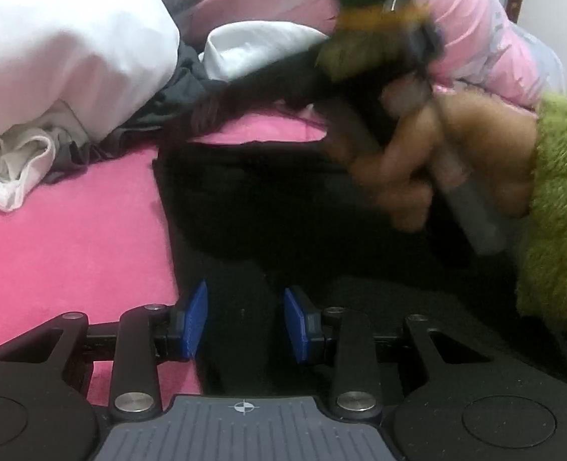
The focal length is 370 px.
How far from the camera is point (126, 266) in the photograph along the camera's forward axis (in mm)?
174

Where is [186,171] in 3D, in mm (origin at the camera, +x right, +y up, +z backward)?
(-64, 39, -242)

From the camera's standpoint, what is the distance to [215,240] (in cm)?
19.0

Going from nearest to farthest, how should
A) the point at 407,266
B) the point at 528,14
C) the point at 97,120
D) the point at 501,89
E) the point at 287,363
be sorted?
the point at 287,363 → the point at 407,266 → the point at 97,120 → the point at 501,89 → the point at 528,14

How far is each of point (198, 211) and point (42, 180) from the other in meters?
0.118

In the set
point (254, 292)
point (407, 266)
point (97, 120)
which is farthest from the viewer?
point (97, 120)

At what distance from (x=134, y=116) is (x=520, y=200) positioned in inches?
10.39

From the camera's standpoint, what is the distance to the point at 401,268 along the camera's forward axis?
0.635 feet

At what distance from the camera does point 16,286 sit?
0.143m

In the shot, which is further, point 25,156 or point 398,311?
point 25,156

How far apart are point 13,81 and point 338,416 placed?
0.234 metres

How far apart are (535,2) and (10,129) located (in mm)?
2263

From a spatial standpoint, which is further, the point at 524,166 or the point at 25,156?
the point at 25,156

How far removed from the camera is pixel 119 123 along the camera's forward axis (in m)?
0.254

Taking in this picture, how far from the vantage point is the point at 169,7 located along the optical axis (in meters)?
0.397

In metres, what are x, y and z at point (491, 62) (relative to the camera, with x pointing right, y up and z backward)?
(0.481, 0.365, -0.694)

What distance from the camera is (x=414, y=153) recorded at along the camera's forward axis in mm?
146

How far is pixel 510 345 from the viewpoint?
0.160 m

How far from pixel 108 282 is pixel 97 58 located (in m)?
0.145

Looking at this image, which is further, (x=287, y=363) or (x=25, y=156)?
(x=25, y=156)

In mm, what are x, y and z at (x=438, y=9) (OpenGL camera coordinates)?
(271, 361, -514)

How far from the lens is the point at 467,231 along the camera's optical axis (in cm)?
17.2

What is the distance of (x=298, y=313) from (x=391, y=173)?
0.076m
